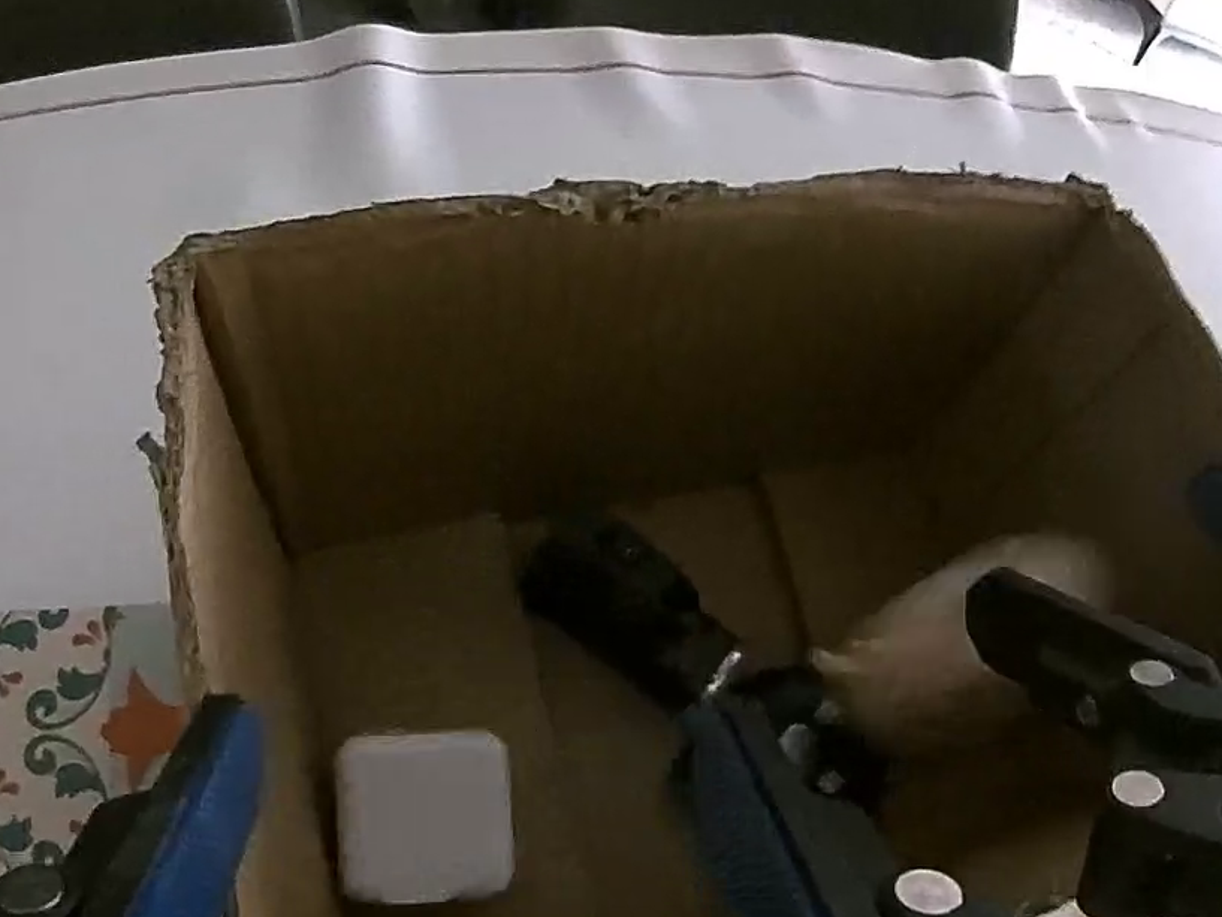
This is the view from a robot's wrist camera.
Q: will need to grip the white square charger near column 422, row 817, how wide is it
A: That'd be about 4.5 centimetres.
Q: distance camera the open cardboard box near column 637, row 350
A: About 22.0 centimetres from the camera.
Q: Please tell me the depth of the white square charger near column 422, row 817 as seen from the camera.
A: Around 22.3 centimetres.
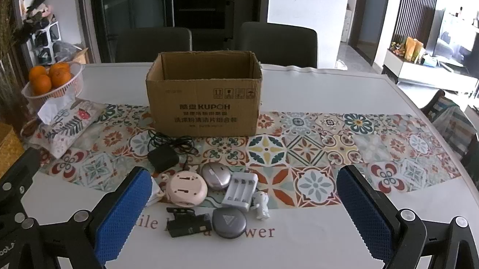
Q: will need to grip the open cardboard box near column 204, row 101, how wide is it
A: That'd be about 22.7 centimetres.
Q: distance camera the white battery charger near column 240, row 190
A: About 38.1 centimetres from the camera.
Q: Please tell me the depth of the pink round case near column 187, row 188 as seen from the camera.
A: Around 35.3 centimetres.
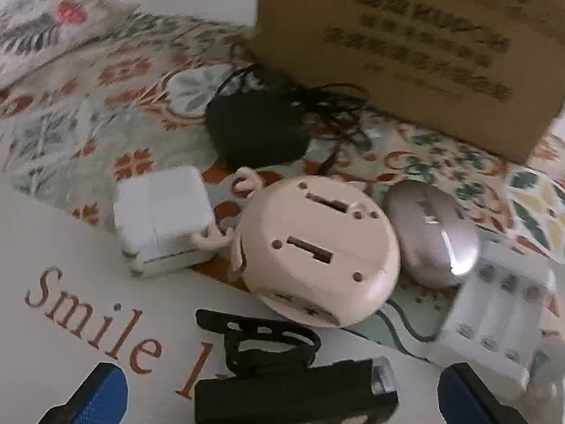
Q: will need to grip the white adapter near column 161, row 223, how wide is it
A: That'd be about 4.3 centimetres.
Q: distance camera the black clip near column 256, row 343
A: About 14.5 centimetres from the camera.
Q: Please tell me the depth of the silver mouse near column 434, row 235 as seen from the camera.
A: Around 16.5 centimetres.
